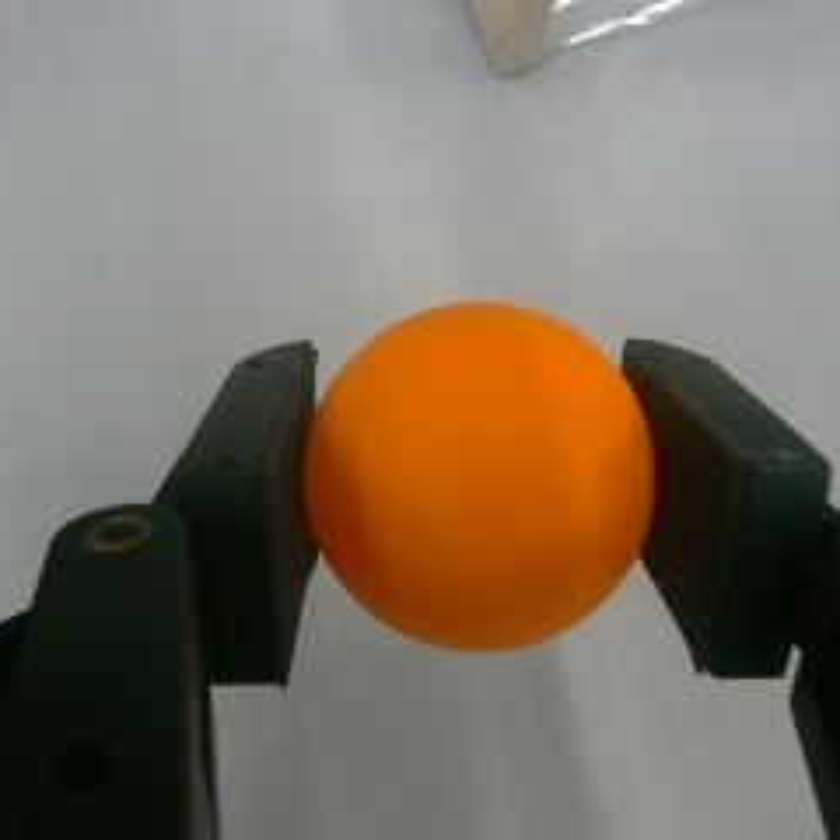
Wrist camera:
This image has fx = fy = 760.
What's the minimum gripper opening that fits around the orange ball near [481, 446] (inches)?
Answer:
around 1.7in
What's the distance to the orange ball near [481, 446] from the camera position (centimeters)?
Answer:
around 8.7cm
